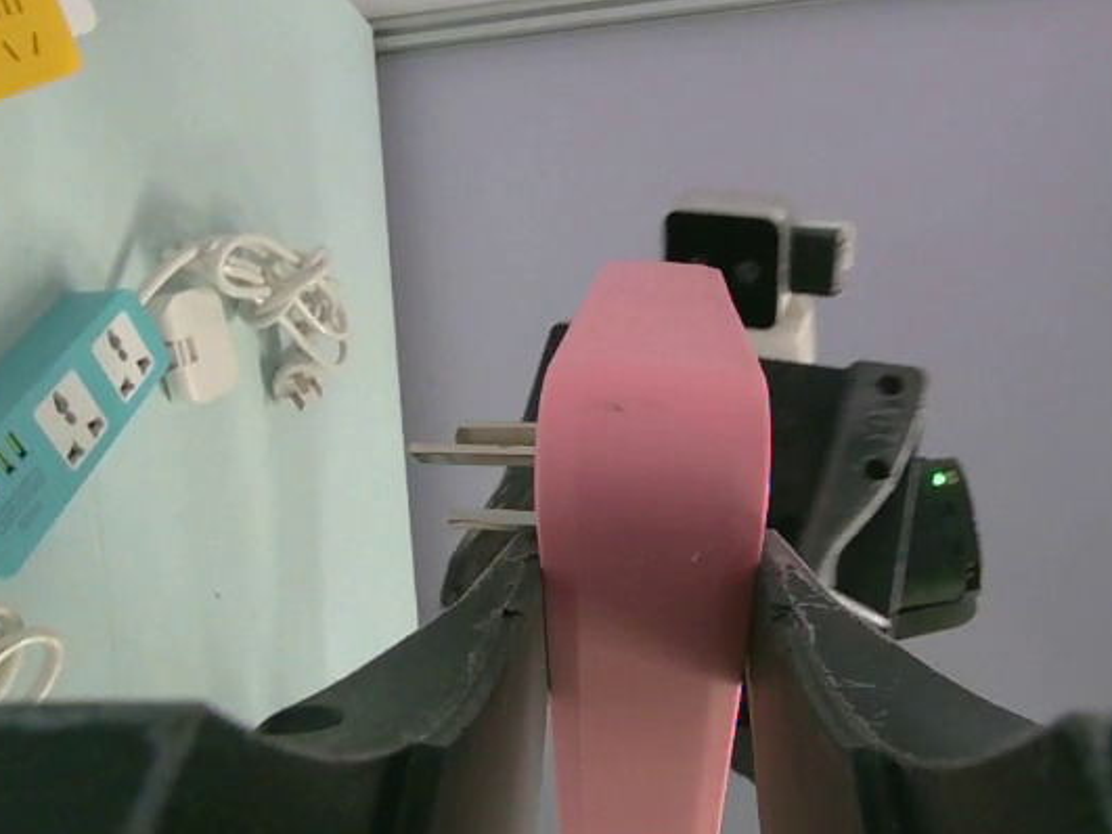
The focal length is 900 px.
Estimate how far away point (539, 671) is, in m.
0.121
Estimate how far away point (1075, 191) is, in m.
0.889
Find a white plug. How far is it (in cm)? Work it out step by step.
Pixel: (191, 309)
Opposite edges: (187, 290), (206, 402)
Span in the image = √((206 - 187)² + (402 - 290)²) = 114 px
Real span ≈ 6.5 cm
Distance = focal length × real span / span in the image = 900 × 6.5 / 114 = 51.3 cm
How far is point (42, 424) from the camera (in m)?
0.382
